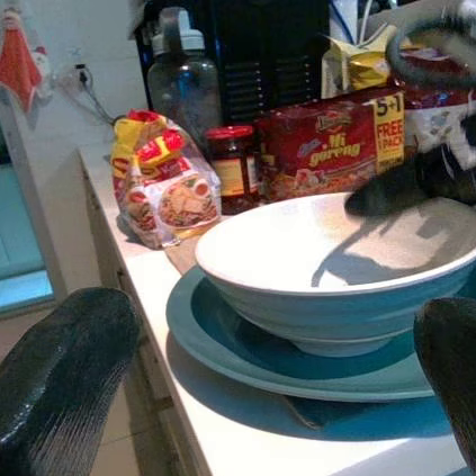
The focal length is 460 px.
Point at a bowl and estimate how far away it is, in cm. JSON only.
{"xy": [348, 260], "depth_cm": 31.6}
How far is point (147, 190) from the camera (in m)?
0.487
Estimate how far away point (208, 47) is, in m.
0.680
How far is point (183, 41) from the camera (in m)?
0.565
